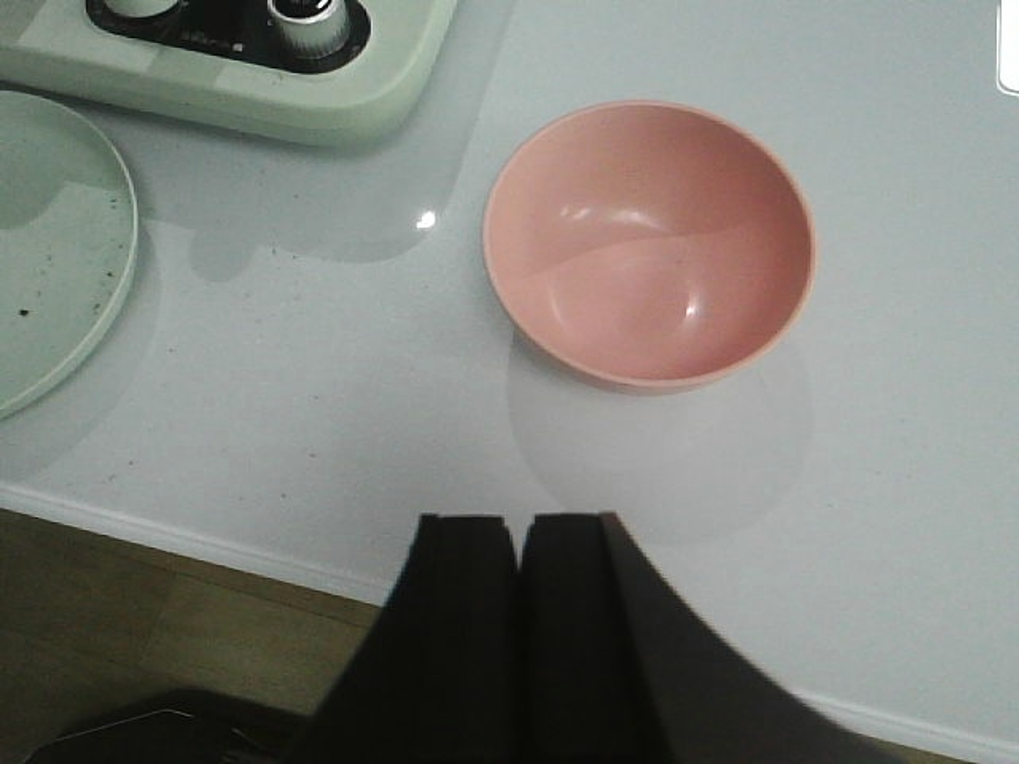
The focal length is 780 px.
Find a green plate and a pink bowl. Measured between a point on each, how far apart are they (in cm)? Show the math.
Green plate: at (69, 206), depth ≈ 38.5 cm
Pink bowl: at (648, 234), depth ≈ 37.3 cm
Offset across the image ≈ 28.1 cm
Depth offset = 38.5 − 37.3 = 1.2 cm
Straight-line distance = √(offset across the image² + depth offset²) = √(28.1² + 1.2²) = 28.1 cm
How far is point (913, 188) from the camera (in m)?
0.397
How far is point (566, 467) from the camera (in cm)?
34.1
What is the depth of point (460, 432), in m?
0.347
